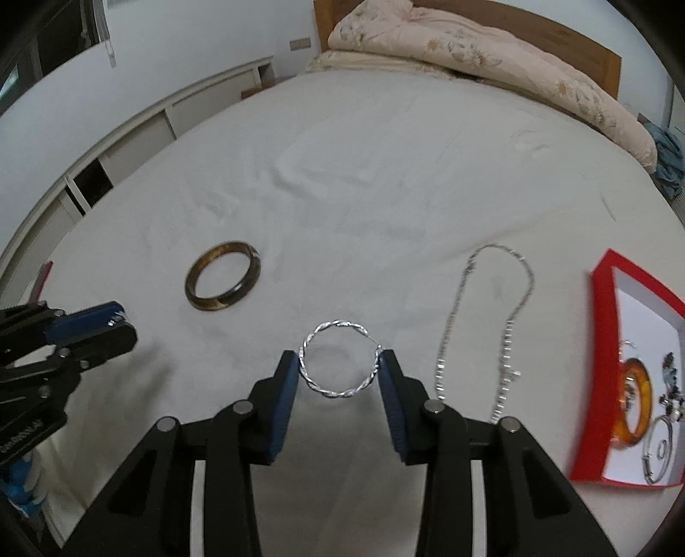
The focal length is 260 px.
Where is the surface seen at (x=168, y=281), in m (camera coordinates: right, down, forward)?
(-0.176, -0.007, 0.230)

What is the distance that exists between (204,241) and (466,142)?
41.0cm

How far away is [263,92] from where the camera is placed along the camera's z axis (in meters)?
0.813

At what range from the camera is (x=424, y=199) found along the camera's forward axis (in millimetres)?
256

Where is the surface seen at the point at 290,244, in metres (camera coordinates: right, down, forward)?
(-0.044, -0.040, 0.235)

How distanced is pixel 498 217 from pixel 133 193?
25.90 inches

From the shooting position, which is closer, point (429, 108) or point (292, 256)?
point (292, 256)

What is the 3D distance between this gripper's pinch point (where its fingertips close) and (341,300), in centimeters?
7.0

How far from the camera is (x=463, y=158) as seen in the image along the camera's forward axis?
0.309 metres

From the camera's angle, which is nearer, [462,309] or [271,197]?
[462,309]

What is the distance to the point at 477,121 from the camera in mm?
411

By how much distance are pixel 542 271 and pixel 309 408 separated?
227mm

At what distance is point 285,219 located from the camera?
26.0 centimetres

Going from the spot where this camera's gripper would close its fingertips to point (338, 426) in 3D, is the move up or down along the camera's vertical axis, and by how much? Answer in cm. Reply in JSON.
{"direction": "down", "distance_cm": 4.6}

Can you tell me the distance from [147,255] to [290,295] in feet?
0.717

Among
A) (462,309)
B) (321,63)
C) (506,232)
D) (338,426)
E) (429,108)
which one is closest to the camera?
(338,426)

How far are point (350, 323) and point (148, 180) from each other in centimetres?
57.1

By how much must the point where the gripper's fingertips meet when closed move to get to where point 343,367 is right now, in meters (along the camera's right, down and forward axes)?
(0.002, 0.015, 0.035)

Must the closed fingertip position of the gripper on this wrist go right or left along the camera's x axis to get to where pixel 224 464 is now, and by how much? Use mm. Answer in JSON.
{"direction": "left", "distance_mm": 31}

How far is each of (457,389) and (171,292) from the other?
0.845 feet

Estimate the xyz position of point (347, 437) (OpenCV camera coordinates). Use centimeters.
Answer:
(0.5, 8.8, 13.7)

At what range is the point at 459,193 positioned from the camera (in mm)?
259

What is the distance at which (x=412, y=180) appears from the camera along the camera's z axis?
0.279 meters

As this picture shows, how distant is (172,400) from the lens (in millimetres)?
157

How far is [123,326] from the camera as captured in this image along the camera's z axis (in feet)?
0.342

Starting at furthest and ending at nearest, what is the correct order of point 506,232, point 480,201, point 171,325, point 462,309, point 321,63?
point 321,63
point 480,201
point 506,232
point 171,325
point 462,309

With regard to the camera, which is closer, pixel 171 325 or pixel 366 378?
pixel 366 378
